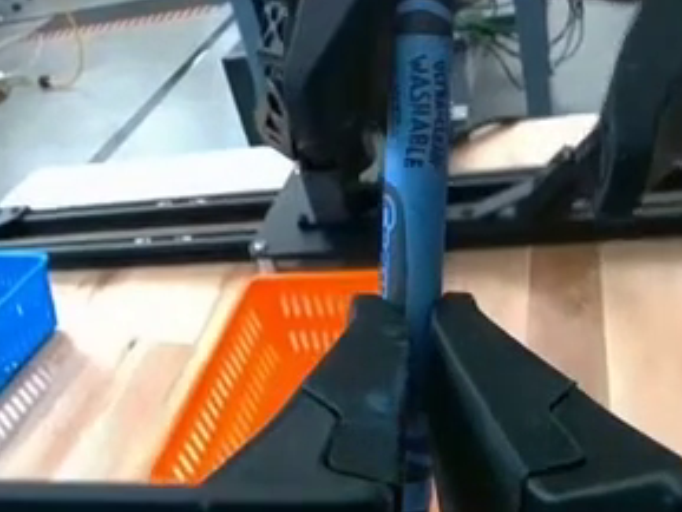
Along the viewing direction, how far away is the blue crayon at (414, 79)?

The depth at the blue crayon at (414, 79) is 101 mm.

Along the viewing direction, how far away is the spot at (206, 67)?

The depth at the spot at (206, 67) is 3569 mm.

Along the viewing direction, how far away is the spot at (473, 350)?

The depth at the spot at (473, 350) is 85 mm.

Along the viewing direction, how far away is the spot at (440, 187)?

The depth at the spot at (440, 187) is 102 mm.

Along the viewing direction, how far away is the spot at (404, 62)?

The depth at the spot at (404, 62) is 101 mm.

Along the viewing direction, how far away is the spot at (676, 416)?

The depth at the spot at (676, 416) is 382 mm.

Report the point-to-point distance between the blue crayon at (414, 79) and the spot at (206, 67).

The vector from the blue crayon at (414, 79) to the spot at (206, 67) has a length of 3634 mm.

